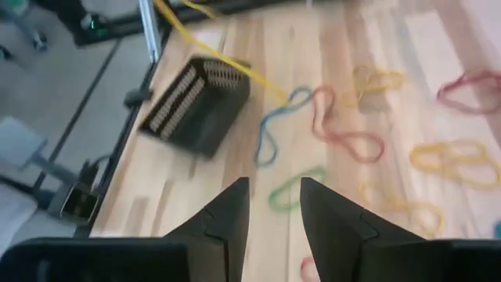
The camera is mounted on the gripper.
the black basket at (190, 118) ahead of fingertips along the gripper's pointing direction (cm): 29.7
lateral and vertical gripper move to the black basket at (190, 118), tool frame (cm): left by 11.0, down by 5.1
